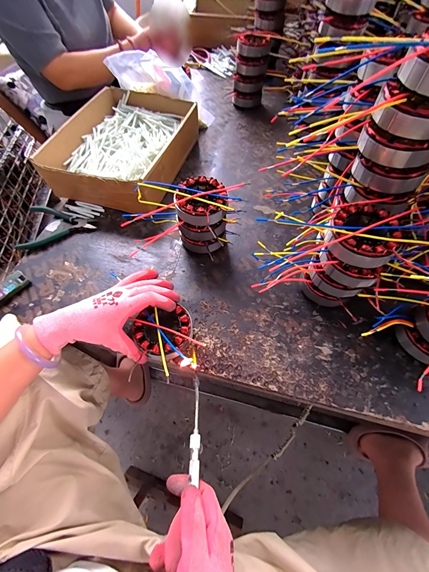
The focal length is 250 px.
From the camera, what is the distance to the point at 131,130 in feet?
1.99

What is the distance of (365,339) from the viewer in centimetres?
39.5

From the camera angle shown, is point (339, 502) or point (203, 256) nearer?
point (203, 256)

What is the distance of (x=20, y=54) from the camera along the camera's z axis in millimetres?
651

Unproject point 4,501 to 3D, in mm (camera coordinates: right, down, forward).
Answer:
(-257, 264, 309)

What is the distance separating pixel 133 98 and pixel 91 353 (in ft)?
2.12

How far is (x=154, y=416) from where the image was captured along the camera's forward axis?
2.782ft

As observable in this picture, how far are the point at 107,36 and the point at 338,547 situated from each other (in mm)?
1372

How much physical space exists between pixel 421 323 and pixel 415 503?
1.253ft

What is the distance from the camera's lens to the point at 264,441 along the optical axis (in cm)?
79.0

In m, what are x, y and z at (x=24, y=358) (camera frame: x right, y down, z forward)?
(-0.233, 0.089, 0.309)

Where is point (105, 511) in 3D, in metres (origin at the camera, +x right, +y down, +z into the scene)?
(-0.162, 0.335, 0.374)

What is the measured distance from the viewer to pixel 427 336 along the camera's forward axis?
0.34 metres

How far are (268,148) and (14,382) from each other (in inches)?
27.82

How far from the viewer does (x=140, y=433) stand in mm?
823

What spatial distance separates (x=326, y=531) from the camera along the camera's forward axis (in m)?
0.47

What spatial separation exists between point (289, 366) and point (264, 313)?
91mm

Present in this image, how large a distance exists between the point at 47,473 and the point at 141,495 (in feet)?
1.58

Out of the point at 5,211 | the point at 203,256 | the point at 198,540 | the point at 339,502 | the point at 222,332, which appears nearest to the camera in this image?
the point at 198,540

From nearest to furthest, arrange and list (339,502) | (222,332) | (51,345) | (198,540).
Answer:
1. (198,540)
2. (51,345)
3. (222,332)
4. (339,502)

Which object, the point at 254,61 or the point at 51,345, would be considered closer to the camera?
the point at 51,345

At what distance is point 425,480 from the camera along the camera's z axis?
0.73 metres

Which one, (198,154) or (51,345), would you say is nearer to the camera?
(51,345)
